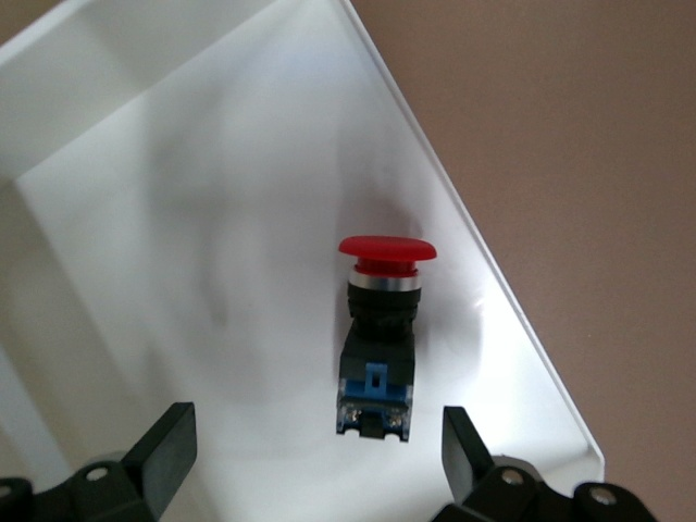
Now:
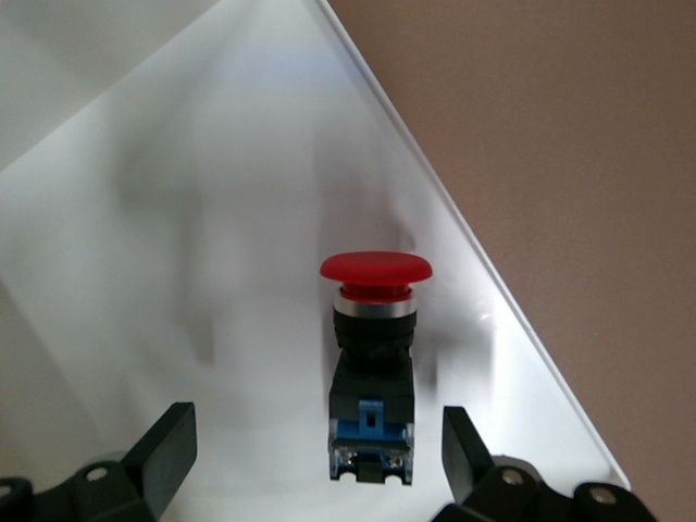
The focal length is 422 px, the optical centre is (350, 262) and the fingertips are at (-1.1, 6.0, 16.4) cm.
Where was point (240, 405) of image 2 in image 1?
[258, 371]
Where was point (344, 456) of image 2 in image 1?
[350, 413]
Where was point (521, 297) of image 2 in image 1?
[520, 296]
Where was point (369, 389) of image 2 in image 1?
[375, 353]
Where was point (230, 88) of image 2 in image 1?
[261, 88]
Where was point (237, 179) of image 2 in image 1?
[263, 170]
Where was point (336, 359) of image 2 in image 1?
[348, 327]
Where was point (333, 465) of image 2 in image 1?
[339, 422]
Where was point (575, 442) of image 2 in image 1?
[558, 419]
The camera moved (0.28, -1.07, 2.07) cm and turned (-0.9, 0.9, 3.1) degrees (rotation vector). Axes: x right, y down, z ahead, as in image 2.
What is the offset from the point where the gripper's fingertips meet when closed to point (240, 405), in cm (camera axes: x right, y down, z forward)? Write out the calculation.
Same point in image 1: (258, 371)
Lens distortion: small
Without the rotation = (258, 371) rotated by (0.9, -0.9, -3.1) degrees = (257, 369)
Disparity in y = 369 - 405 = -36 px
Pixels from centre = 369 - 262 = 107 px
Depth = (focal length · move down - pixels from centre · move ahead) / disparity = (422 · (-1.07) - 107 · 2.07) / (-36) = (-451.54 - 221.49) / (-36) = -673.03 / (-36) = 18.7 cm
Right of the camera = (x - centre x) · depth / focal length = (240 - 350) · 18.7 / 422 = -4.9 cm
Down from the camera = (y - centre y) · depth / focal length = (405 - 262) · 18.7 / 422 = 6.3 cm
Offset = (right, down, depth) - fingertips = (-4.9, 6.3, 18.7) - (-1.1, 6.0, 16.4) = (-3.8, 0.3, 2.3) cm
Between the fingers? no
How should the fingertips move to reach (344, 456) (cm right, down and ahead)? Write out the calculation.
Same point in image 1: (350, 413)
Lens distortion: small
Without the rotation = (350, 413) rotated by (0.9, -0.9, -3.1) degrees = (351, 406)
Disparity in y = 406 - 456 = -50 px
Pixels from centre = 406 - 262 = 144 px
Depth = (focal length · move down - pixels from centre · move ahead) / disparity = (422 · (-1.07) - 144 · 2.07) / (-50) = (-451.54 - 298.08) / (-50) = -749.62 / (-50) = 15.0 cm
Right of the camera = (x - centre x) · depth / focal length = (344 - 350) · 15.0 / 422 = -0.2 cm
Down from the camera = (y - centre y) · depth / focal length = (456 - 262) · 15.0 / 422 = 6.9 cm
Offset = (right, down, depth) - fingertips = (-0.2, 6.9, 15.0) - (-1.1, 6.0, 16.4) = (0.9, 0.9, -1.4) cm
Between the fingers? yes
